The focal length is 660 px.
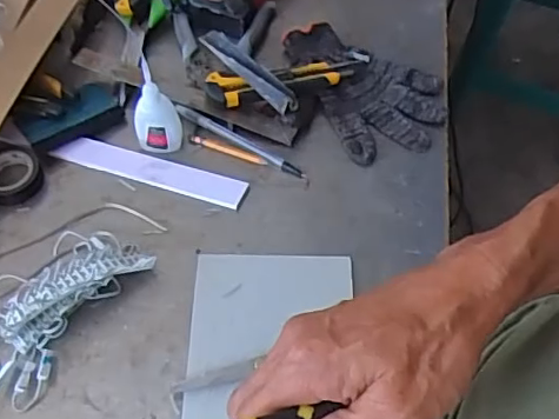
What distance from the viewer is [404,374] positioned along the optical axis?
0.272m

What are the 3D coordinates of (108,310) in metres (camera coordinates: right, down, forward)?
(-0.149, 0.088, 0.579)

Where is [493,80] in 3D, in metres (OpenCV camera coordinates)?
(0.512, -0.308, 1.594)

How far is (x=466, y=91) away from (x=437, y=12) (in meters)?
0.830

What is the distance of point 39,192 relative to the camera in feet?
2.125

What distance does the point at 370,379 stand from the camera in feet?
0.904

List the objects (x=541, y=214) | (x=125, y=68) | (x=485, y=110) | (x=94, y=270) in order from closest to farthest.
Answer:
1. (x=541, y=214)
2. (x=94, y=270)
3. (x=125, y=68)
4. (x=485, y=110)

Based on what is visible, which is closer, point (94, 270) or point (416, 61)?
point (94, 270)

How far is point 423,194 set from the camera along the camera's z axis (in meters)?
0.641

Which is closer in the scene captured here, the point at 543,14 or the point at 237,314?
the point at 237,314

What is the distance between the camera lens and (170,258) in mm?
602

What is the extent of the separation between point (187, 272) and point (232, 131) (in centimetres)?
16.2

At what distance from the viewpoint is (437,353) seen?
278 millimetres

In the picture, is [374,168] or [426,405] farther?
[374,168]

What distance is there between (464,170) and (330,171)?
105.5 centimetres

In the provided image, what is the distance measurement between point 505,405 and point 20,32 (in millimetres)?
603

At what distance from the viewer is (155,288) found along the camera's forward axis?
1.931 ft

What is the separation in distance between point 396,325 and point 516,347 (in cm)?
9.9

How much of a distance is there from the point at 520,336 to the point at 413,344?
0.103 meters

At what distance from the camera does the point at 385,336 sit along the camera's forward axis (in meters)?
0.278

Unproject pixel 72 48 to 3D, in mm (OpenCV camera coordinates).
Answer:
(-234, -181, 746)

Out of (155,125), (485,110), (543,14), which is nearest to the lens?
(155,125)

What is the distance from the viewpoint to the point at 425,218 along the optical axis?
0.624m
